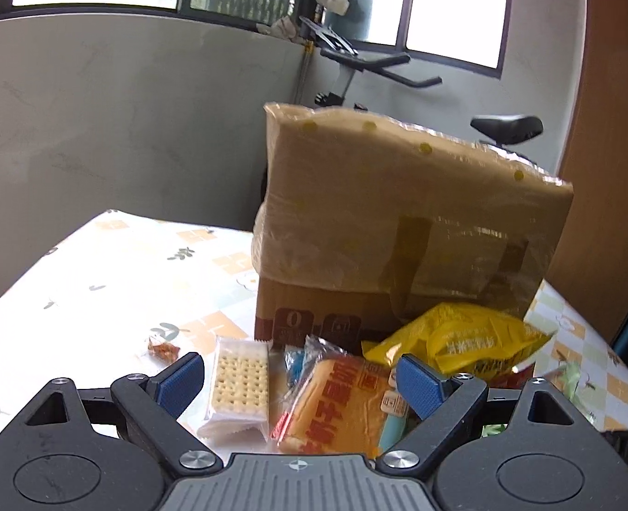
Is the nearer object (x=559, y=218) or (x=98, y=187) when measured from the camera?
(x=559, y=218)

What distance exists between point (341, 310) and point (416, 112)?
123.6 centimetres

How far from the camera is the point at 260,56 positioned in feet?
4.16

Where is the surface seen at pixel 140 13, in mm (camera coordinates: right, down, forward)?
(-602, -875, 890)

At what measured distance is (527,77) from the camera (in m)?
0.97

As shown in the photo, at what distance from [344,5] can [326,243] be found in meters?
1.62

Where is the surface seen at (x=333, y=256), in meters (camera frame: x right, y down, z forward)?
(0.015, 0.001, 0.261)

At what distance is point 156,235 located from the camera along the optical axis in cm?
48.7

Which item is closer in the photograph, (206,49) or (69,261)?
(69,261)

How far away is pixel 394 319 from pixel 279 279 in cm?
10.4

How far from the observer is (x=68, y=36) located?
0.65 meters

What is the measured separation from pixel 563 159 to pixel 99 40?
1251 mm

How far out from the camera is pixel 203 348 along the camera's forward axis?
0.31 metres

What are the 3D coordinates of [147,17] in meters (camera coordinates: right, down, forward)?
(-0.523, -0.780, 0.825)

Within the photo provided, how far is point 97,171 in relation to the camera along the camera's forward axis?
3.018ft

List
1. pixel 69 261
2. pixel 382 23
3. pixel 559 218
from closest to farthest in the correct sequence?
pixel 559 218
pixel 69 261
pixel 382 23

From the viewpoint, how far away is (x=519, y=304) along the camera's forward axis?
0.30 m

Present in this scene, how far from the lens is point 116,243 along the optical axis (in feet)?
1.48

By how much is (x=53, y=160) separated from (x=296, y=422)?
1033 millimetres

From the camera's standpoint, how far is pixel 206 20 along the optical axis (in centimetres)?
110.5

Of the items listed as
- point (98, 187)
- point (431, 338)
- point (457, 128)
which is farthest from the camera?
point (457, 128)

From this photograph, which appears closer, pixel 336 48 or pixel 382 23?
pixel 336 48

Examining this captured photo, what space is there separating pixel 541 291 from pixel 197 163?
1.20 metres
